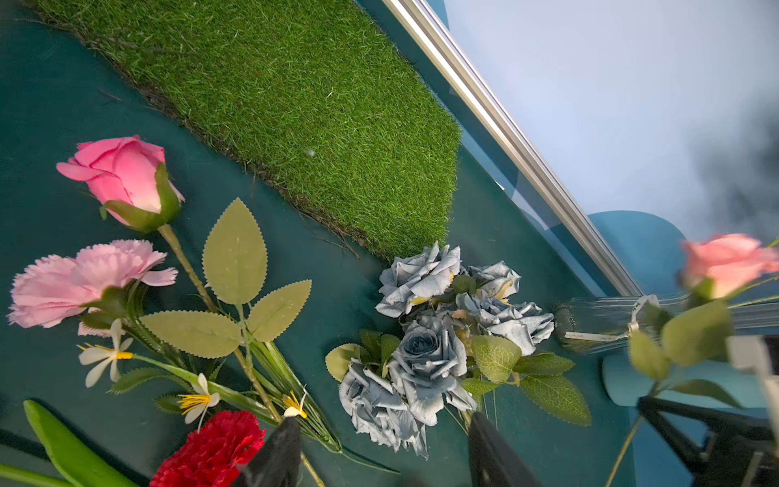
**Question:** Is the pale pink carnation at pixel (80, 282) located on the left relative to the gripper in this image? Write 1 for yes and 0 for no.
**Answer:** 1

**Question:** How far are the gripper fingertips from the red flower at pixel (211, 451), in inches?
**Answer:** ~5.4 in

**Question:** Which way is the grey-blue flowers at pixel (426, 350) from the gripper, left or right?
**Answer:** right

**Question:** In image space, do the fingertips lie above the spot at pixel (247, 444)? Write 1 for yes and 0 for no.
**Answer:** 1

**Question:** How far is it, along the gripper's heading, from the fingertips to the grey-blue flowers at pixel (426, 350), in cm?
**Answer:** ~12.5 cm

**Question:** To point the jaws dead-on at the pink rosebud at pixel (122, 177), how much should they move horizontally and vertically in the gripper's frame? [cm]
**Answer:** 16.0 cm left; 5.6 cm up

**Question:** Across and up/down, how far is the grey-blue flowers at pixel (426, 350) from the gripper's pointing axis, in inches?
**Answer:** 1.5 in right; 3.6 in down

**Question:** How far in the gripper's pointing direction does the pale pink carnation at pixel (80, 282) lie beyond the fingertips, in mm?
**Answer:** ~64 mm

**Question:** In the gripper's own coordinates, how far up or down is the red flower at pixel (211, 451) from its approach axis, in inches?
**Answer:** 3.2 in down

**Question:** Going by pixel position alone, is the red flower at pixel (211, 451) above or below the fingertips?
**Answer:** below

